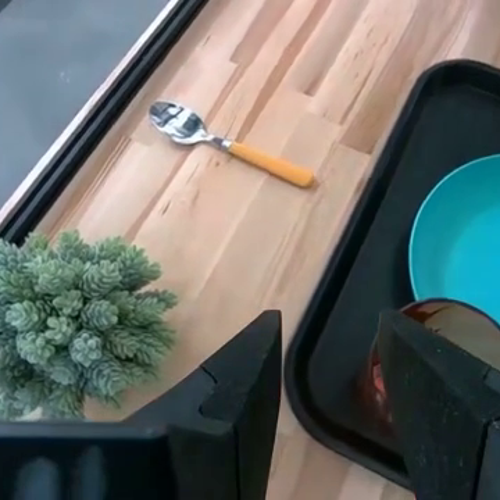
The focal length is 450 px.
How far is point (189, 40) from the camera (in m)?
0.552
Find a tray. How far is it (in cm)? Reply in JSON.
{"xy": [478, 111], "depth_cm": 52.4}
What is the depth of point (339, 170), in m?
0.492
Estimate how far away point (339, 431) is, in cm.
38.8
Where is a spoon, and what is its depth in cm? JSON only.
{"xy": [175, 120], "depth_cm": 49.5}
